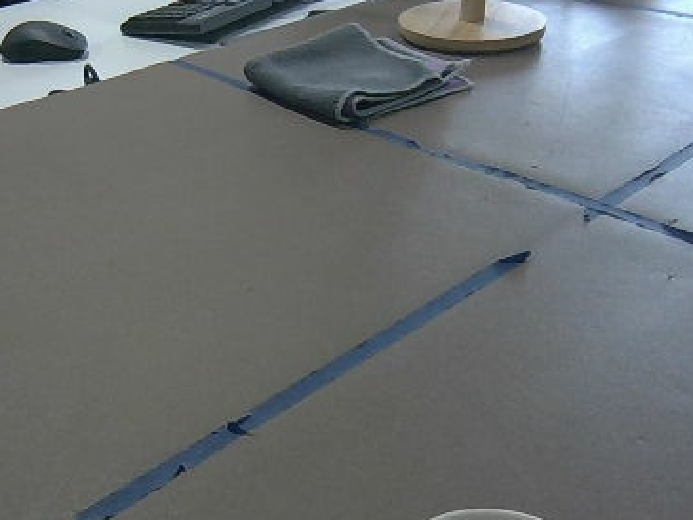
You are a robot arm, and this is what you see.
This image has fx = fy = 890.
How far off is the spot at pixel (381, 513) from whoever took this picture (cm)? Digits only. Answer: 29.9
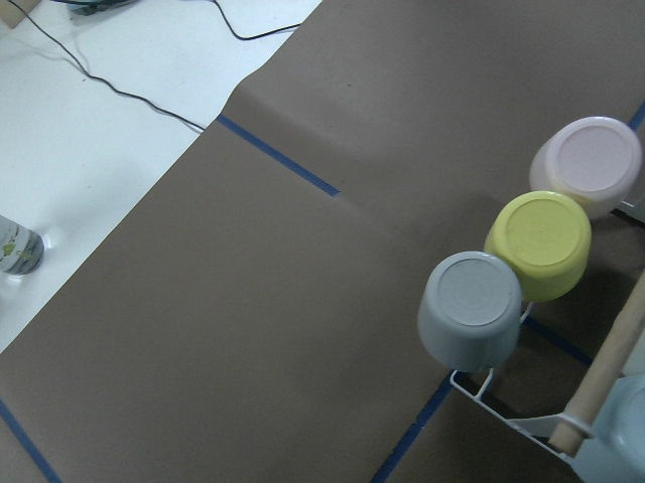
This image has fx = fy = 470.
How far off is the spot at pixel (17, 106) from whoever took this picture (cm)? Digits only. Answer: 81.6
